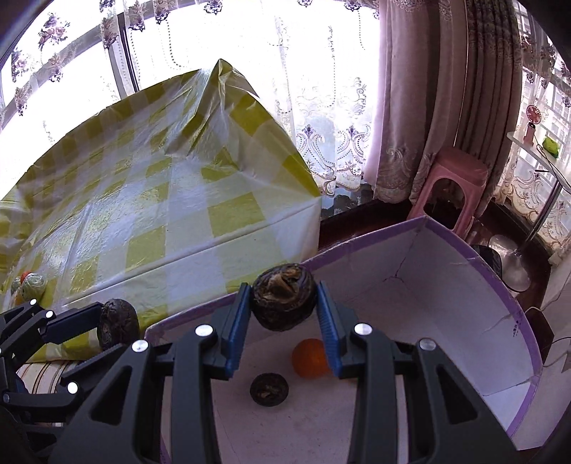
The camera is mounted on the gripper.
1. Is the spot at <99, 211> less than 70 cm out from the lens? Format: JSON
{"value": true}
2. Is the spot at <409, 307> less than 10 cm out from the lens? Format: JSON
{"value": false}
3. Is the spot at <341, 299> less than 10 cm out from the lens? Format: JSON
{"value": false}
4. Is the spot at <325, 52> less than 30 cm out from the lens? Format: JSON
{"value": false}
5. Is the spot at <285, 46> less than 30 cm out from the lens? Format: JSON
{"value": false}
